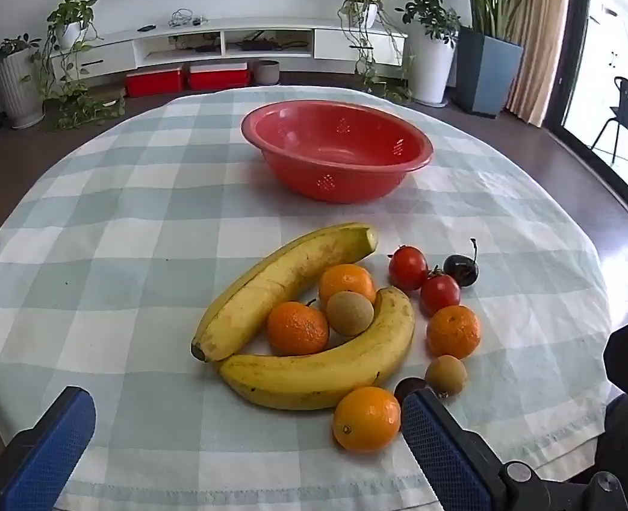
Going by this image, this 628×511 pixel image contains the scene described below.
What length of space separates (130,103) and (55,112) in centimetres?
53.4

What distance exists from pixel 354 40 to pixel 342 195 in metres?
1.83

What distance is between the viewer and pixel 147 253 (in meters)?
0.29

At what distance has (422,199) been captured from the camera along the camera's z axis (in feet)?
1.27

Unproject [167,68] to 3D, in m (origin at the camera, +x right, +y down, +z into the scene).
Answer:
(-0.797, -1.105, 1.849)

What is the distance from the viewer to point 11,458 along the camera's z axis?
0.172ft

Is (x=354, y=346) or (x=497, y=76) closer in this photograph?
(x=354, y=346)

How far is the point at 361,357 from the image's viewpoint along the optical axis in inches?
8.05

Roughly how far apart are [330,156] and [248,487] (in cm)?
36.9

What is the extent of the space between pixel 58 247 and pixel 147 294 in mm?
119

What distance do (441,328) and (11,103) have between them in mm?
2422

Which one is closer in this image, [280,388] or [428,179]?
[280,388]

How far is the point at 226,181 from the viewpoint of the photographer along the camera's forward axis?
38.1 centimetres

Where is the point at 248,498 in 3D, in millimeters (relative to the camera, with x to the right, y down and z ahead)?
(-29, 123, 159)

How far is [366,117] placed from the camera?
0.43 meters

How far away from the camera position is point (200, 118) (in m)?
0.51

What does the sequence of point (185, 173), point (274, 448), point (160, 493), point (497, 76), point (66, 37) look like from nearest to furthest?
point (160, 493) → point (274, 448) → point (185, 173) → point (66, 37) → point (497, 76)

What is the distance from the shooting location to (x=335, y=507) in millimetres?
159

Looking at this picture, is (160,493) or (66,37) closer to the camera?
(160,493)

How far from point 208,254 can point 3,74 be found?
2.21m

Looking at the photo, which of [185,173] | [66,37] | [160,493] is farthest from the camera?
[66,37]

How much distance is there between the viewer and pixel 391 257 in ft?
0.94

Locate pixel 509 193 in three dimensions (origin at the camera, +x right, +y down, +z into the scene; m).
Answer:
(0.254, -0.083, 0.430)
